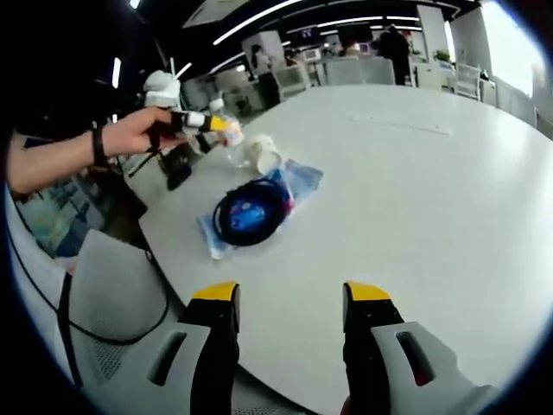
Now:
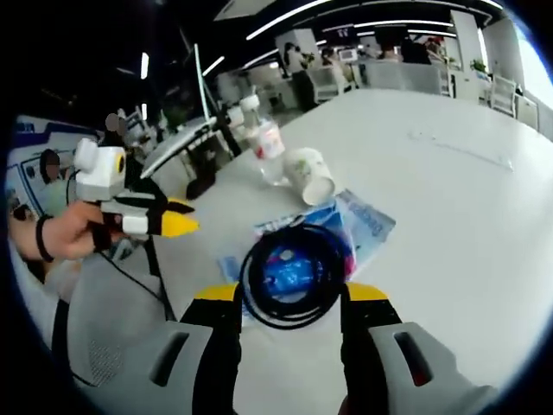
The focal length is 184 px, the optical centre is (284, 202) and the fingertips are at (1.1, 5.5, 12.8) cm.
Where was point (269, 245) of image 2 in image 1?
[232, 200]
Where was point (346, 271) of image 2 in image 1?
[286, 206]
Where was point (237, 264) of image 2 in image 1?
[210, 215]
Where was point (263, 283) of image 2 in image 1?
[230, 226]
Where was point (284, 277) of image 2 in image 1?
[245, 219]
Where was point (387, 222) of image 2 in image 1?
[316, 174]
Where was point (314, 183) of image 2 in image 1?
[264, 156]
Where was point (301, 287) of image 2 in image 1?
[256, 222]
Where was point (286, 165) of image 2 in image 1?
[246, 149]
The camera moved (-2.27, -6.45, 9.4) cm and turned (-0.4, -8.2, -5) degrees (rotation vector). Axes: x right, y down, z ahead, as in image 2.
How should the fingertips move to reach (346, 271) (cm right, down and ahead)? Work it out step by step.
In image 1: (286, 206)
Lens distortion: too large to triangulate
Estimated depth ~ 17.0 cm
Right of the camera ~ 6.3 cm
Down from the camera ~ 7.1 cm
Offset = (right, down, depth) - fingertips = (6.3, 7.1, 17.0) - (1.1, 5.5, 12.8) = (5.2, 1.6, 4.2) cm
Is that point where the fingertips would close? no
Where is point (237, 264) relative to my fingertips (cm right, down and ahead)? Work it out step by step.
In image 1: (210, 215)
Lens distortion: small
Without the rotation = (210, 215) rotated by (0.4, 8.2, 5) degrees = (238, 208)
Shift in y = 208 - 264 = -56 px
Pixels from centre = 208 - 202 = 6 px
Depth = (focal length * move down - pixels from centre * move ahead) / shift = (184 * (-6.45) - 6 * 9.4) / (-56) = (-1186.8 - 56.4) / (-56) = -1243.2 / (-56) = 22.2 cm
Right of the camera ~ -6.2 cm
Down from the camera ~ 8.1 cm
Offset = (right, down, depth) - fingertips = (-6.2, 8.1, 22.2) - (1.1, 5.5, 12.8) = (-7.3, 2.6, 9.4) cm
Is that point where the fingertips would close? no
